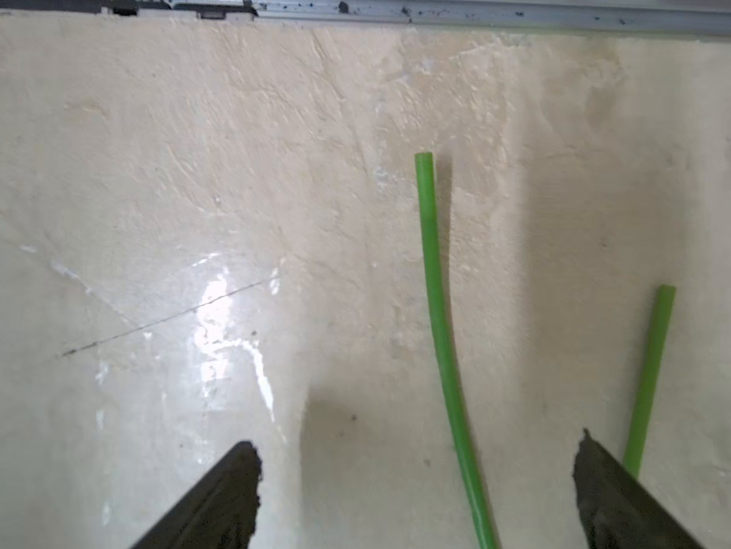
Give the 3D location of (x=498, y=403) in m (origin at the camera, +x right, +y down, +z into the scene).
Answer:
(0.042, 0.037, 0.123)

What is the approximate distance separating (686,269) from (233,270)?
5.71 inches

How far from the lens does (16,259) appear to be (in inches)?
5.15

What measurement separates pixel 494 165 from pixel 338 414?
8.7 centimetres

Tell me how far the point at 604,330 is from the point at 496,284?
38mm

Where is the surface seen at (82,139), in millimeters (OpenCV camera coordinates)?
(-82, -38, 130)

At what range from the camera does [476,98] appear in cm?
12.3

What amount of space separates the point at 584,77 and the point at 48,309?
0.18 meters

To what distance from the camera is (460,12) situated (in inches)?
6.89

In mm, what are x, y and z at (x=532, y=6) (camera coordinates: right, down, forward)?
(79, -119, 172)

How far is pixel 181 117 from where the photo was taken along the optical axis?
128mm

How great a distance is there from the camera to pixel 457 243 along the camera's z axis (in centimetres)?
12.4

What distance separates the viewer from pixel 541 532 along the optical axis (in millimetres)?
123

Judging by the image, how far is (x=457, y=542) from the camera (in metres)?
0.12

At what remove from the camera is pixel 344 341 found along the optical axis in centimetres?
12.6

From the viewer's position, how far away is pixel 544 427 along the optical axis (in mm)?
122
